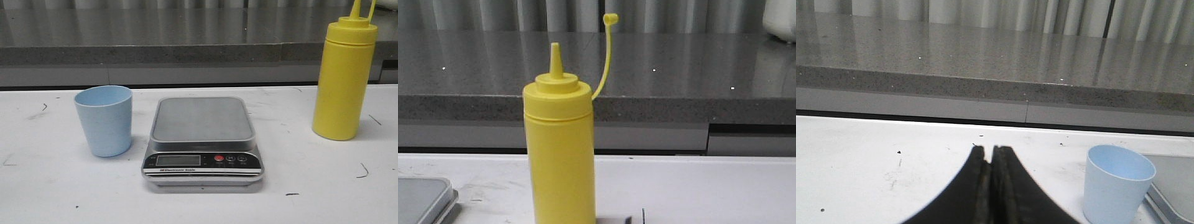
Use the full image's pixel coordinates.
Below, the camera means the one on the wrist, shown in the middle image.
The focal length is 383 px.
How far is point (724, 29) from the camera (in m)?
1.15
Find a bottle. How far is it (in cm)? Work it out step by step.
Pixel: (560, 169)
Opposite edges: (524, 127), (593, 134)
Apparent size = √((593 - 524)² + (134 - 127)²) = 69 px
Real size ≈ 6.2 cm
Distance = focal length × real size / apparent size = 383 × 6.2 / 69 = 34.4 cm
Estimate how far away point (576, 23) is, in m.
1.15
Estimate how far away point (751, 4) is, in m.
1.11
